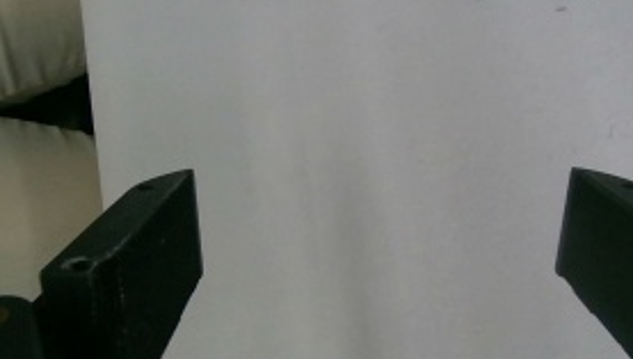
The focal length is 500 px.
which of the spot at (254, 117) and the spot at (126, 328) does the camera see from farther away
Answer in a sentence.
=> The spot at (254, 117) is deeper.
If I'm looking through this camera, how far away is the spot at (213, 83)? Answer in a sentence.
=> The camera is 22.9 centimetres from the spot at (213, 83).
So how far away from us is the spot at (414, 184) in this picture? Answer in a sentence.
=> I'd estimate 22.0 centimetres.
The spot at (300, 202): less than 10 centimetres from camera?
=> no
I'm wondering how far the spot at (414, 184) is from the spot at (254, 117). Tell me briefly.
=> Estimated: 7.8 centimetres.
